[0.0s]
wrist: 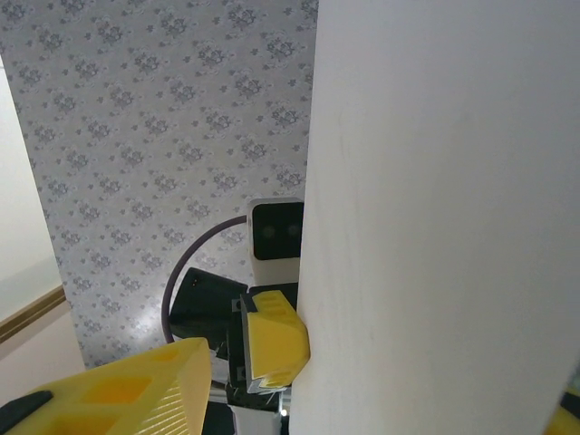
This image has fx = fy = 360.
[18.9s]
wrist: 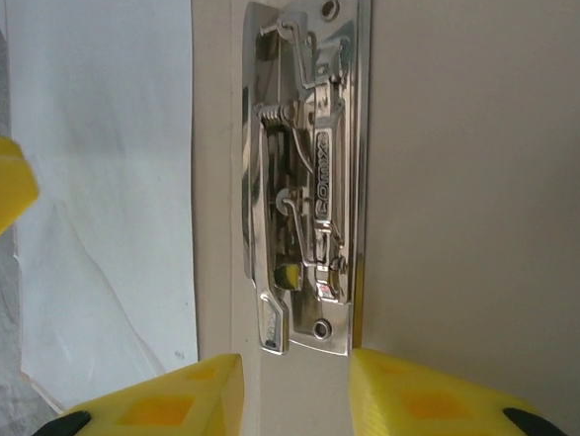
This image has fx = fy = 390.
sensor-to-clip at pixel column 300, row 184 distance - 0.113 meters
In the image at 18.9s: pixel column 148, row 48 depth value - 0.166 meters
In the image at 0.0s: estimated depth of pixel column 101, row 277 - 0.812 meters
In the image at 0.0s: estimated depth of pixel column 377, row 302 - 0.111 meters
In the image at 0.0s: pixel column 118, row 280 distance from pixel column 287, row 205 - 0.698 meters
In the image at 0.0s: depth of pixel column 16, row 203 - 1.163 meters
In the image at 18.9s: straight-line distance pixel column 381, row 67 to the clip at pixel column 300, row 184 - 0.038 meters
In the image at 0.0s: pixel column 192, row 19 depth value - 0.628 meters
